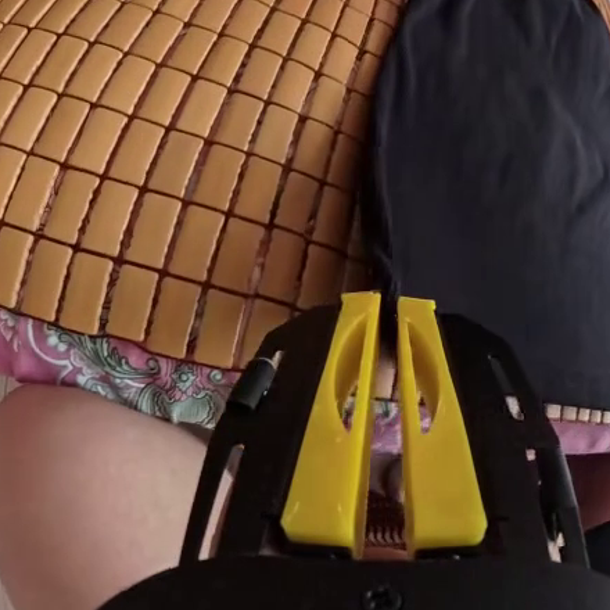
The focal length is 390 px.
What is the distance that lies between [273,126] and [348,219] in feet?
0.262

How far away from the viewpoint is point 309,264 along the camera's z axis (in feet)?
0.787

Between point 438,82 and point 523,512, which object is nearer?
point 523,512

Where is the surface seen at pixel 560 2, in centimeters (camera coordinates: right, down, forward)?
(32.0, -41.9, 34.9)

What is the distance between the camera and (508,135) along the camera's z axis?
1.014 ft

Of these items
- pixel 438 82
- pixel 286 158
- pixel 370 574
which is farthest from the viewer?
pixel 438 82

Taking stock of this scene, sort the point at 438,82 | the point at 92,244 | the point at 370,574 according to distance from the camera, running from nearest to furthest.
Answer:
the point at 370,574, the point at 92,244, the point at 438,82

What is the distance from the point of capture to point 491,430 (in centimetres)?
7.3

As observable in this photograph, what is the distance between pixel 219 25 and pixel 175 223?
0.505ft

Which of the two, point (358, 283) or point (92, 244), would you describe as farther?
point (358, 283)

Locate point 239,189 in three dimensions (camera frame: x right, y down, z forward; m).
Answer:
(-0.042, -0.069, 0.232)

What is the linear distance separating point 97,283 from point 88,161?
7.2 centimetres

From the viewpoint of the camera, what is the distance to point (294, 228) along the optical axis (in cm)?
24.0

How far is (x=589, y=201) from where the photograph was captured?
34.5 centimetres

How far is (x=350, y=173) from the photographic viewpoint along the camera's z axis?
10.14 inches

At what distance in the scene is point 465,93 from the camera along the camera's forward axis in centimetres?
29.5

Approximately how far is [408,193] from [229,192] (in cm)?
12.5

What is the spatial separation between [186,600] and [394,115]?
0.300m

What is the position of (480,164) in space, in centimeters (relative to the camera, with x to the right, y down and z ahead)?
(14.4, -12.0, 29.1)

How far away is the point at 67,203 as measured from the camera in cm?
20.3

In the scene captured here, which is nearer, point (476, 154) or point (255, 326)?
point (255, 326)

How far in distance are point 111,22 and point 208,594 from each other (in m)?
0.313

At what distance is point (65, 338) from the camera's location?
0.206 m
